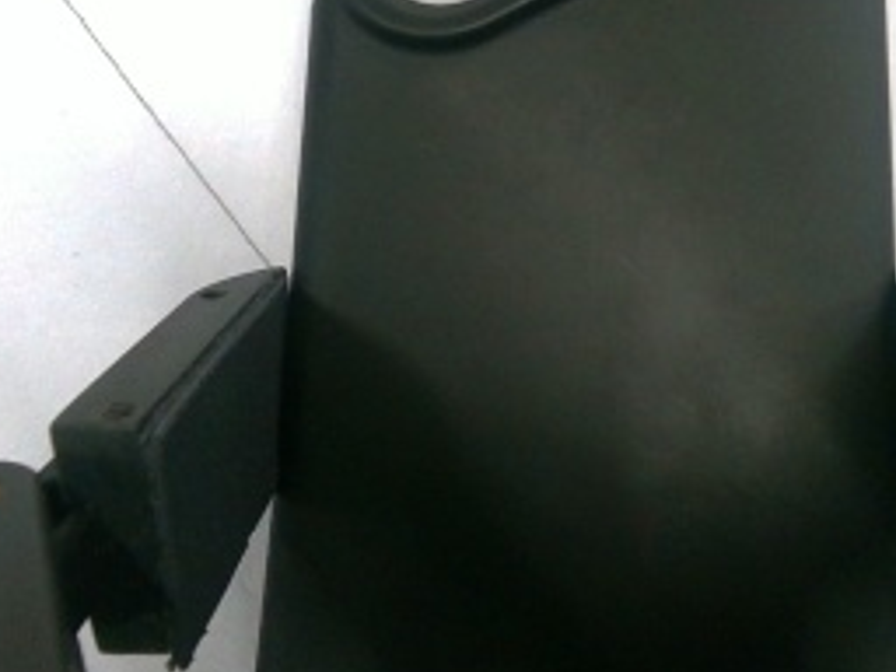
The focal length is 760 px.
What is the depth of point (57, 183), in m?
0.108
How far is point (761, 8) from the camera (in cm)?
9.1
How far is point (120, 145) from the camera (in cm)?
10.8
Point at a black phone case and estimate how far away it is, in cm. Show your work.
Pixel: (593, 502)
Opposite edges: (295, 276), (894, 276)
Span in pixels = 894 - 295 = 599 px
Actual span: about 6.8 cm
Depth = focal length * actual span / span in pixels = 760 * 6.8 / 599 = 8.6 cm
